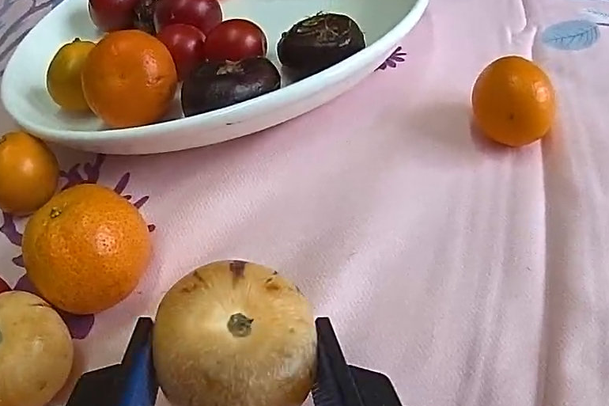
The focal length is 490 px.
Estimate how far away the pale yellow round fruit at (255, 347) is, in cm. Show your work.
Actual size ~ 3.7 cm
Edge pixels: (153, 347), (315, 347)
Apparent size = 315 - 153 = 162 px
Depth = focal length * actual size / apparent size = 490 * 3.7 / 162 = 11.2 cm
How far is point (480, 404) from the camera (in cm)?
11.9
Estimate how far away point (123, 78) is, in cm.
20.7
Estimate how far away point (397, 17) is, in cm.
22.3
